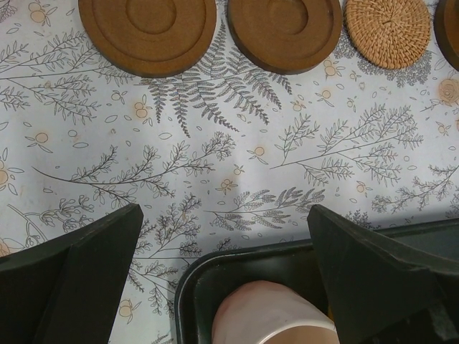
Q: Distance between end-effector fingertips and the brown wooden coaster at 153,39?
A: About 0.164 m.
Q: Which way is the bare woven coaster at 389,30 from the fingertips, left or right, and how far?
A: Right by 0.164 m.
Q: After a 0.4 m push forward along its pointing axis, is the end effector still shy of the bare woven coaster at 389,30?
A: Nope.
